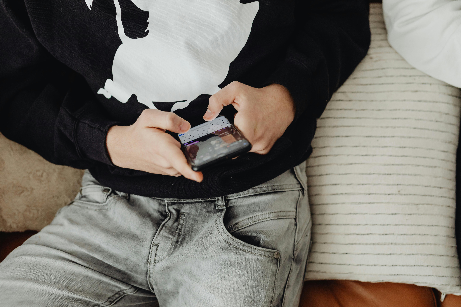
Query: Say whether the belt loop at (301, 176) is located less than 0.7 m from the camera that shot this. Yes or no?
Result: yes
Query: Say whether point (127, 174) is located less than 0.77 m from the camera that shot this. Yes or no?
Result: yes
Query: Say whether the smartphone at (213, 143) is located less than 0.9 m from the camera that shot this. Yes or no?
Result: yes
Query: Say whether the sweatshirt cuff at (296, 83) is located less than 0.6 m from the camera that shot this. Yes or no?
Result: yes
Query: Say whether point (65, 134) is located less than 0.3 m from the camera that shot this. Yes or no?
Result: no
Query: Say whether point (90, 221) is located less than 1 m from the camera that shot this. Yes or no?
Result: yes
